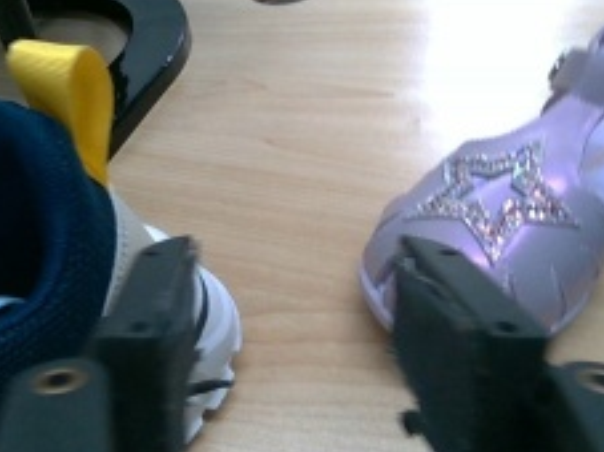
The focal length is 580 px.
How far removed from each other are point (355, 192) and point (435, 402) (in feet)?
0.612

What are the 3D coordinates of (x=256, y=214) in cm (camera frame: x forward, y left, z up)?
(26.0, 2.1, 0.5)

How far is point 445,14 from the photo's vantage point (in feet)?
1.263

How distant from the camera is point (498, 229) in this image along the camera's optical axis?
0.600 feet

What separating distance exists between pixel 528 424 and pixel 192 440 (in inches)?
5.30

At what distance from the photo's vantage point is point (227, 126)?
0.312 metres

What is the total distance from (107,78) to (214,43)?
0.250 m

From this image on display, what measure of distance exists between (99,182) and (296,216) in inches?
4.62

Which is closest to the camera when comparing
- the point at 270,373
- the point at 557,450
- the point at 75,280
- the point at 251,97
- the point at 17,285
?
the point at 557,450

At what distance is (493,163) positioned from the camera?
20.0 centimetres

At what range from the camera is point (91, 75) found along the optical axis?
139mm

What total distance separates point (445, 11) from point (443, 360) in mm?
351

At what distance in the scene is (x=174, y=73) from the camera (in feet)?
1.146

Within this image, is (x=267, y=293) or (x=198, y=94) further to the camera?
(x=198, y=94)

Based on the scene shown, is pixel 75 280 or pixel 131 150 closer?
pixel 75 280

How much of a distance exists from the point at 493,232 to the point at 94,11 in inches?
14.53

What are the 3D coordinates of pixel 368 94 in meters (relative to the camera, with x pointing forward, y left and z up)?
(0.324, -0.035, 0.072)

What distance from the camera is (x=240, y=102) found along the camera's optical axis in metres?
0.328

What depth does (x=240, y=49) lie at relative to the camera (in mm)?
372

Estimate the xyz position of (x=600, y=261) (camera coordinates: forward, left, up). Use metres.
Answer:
(0.193, -0.094, -0.012)

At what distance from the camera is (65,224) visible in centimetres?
13.0

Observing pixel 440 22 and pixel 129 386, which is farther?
pixel 440 22

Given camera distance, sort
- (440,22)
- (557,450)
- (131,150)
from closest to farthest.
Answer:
(557,450) → (131,150) → (440,22)
